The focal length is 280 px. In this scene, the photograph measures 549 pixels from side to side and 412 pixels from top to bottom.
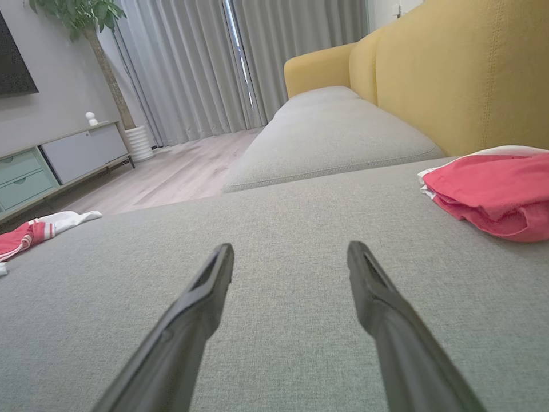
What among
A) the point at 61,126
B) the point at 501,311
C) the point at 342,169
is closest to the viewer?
the point at 501,311

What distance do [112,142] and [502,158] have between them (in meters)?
3.173

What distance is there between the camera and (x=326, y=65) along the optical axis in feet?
8.571

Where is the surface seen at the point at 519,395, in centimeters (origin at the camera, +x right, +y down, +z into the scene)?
(13.3, 10.2, 13.4)

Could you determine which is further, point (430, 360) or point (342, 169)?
point (342, 169)

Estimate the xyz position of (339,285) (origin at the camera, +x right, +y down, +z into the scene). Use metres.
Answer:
(0.055, 0.067, 0.231)

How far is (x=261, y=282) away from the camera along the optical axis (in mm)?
254

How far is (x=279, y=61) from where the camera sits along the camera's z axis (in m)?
3.486

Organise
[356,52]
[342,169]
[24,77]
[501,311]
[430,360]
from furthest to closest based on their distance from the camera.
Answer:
1. [24,77]
2. [356,52]
3. [342,169]
4. [501,311]
5. [430,360]

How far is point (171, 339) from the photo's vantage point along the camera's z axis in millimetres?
67

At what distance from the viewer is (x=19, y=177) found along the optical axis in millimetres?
1941

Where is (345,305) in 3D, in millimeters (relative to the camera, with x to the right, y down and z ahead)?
(56, 78, 212)

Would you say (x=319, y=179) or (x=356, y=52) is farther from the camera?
(x=356, y=52)

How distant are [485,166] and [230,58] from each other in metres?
3.760

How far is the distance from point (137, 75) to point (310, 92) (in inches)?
100.07

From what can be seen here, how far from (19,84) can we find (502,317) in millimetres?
3214

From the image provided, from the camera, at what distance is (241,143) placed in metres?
3.052

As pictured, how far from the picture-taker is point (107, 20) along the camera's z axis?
284.4cm

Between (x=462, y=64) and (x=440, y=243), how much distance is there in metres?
0.510

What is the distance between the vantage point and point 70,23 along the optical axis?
2814 mm

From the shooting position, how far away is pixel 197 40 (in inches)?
138.61

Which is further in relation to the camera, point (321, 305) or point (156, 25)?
point (156, 25)

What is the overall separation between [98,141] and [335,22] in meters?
2.787
